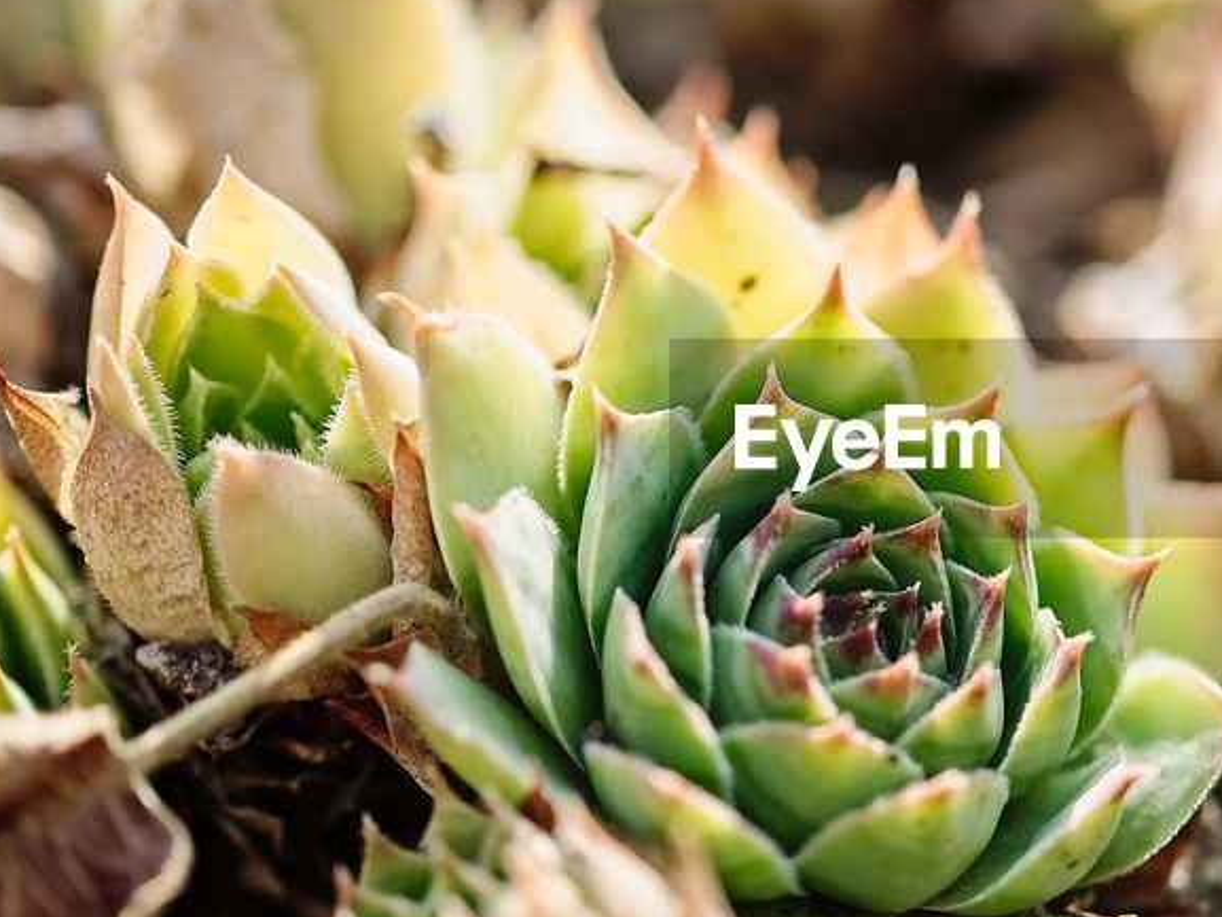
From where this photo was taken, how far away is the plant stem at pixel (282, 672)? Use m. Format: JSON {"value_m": 0.182}
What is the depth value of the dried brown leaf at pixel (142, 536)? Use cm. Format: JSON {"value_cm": 18.8}
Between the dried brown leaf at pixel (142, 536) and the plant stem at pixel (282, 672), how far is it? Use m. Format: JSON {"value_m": 0.013}
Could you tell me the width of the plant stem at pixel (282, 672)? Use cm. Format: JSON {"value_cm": 0.2}
